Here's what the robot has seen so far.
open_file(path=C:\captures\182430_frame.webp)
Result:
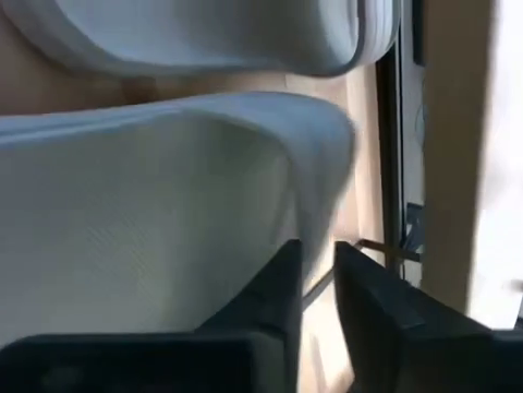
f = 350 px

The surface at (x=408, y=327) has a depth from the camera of 5.8 centimeters.
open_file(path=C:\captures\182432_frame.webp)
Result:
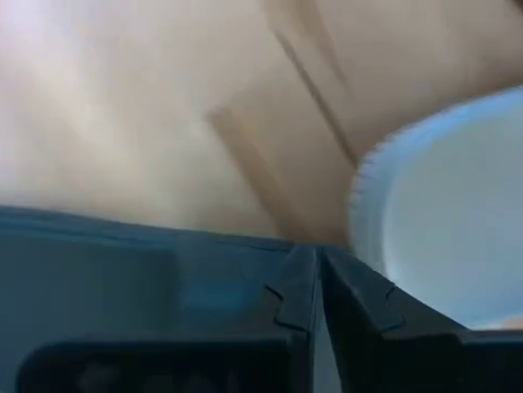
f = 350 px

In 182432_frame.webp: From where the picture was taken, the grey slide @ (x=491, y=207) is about 14.5 centimeters away.
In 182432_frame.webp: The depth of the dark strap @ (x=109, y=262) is 15.9 centimeters.
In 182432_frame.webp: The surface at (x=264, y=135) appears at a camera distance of 15.1 centimeters.
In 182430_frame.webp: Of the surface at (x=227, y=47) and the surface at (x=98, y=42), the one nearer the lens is the surface at (x=98, y=42).
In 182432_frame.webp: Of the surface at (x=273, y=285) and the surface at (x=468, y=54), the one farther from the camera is the surface at (x=468, y=54).
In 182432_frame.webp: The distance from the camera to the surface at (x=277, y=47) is 14.3 centimeters.
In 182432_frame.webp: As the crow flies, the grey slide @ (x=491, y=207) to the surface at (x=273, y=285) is 12.1 centimeters.
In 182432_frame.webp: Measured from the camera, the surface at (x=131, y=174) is 15.7 centimeters away.
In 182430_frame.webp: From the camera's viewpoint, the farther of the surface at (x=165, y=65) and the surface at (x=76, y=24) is the surface at (x=165, y=65).
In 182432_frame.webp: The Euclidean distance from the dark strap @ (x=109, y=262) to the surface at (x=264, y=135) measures 8.6 centimeters.
